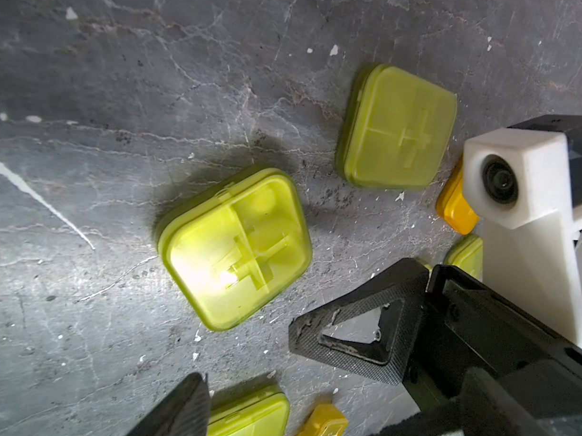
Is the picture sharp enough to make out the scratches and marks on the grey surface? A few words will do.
Yes, fairly sharp
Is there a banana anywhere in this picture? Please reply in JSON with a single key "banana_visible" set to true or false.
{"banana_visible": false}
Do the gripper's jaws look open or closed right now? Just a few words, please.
They look open
How far to the side of the end effector does the orange pillbox at 454,207 lie?
Right: 116mm
